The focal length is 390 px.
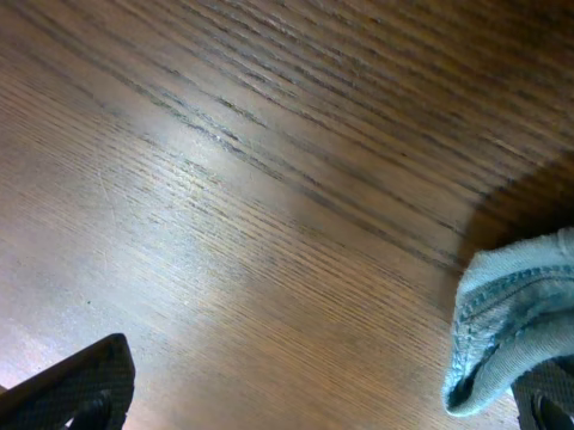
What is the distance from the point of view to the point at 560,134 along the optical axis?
0.063 metres

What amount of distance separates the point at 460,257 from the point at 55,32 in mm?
115

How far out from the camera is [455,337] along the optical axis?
0.298 ft

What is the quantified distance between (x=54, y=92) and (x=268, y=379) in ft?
0.409

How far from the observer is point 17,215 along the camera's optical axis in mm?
172

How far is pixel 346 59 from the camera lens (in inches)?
2.89

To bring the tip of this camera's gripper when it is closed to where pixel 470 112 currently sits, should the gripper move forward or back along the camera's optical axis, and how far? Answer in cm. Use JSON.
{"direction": "back", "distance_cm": 2.7}

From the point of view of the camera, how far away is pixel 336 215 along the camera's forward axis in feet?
0.313

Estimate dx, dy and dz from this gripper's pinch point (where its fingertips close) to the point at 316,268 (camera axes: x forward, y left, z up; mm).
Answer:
(14, 0, 19)

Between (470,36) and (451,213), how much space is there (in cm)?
3.6

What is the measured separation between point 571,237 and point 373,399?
93 millimetres

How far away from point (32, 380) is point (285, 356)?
8.5 centimetres

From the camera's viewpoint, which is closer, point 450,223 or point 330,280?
point 450,223

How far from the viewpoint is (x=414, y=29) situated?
0.065 metres

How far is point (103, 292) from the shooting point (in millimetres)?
179

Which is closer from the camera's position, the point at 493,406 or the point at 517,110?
the point at 517,110

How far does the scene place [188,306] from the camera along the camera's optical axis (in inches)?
6.03

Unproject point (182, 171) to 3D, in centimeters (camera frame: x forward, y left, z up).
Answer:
(11.2, 2.9, 1.2)

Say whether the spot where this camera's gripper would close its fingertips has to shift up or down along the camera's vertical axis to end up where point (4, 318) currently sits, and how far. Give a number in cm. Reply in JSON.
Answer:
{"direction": "down", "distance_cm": 3.2}

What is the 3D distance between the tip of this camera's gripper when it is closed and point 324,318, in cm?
2.6

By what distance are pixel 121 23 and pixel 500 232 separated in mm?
97

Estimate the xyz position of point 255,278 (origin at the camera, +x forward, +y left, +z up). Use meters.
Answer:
(0.125, 0.010, -0.020)

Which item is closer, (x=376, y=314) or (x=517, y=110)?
(x=517, y=110)

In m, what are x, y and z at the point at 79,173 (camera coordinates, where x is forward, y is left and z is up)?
(0.135, 0.068, 0.014)

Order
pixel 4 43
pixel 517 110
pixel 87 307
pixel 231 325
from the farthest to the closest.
pixel 87 307 → pixel 231 325 → pixel 4 43 → pixel 517 110

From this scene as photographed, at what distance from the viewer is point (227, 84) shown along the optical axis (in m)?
0.089

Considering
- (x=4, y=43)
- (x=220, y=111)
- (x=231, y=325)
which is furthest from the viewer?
(x=231, y=325)
